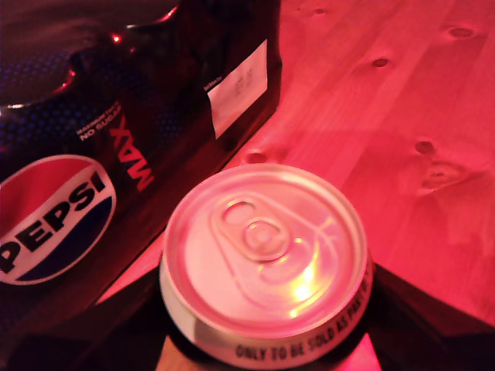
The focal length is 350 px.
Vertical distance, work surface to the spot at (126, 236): 3.0 centimetres
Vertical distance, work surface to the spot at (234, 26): 9.6 centimetres
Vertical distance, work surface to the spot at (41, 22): 12.1 centimetres
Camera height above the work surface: 20.5 centimetres
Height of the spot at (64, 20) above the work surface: 12.1 centimetres
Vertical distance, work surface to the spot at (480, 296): 0.0 centimetres
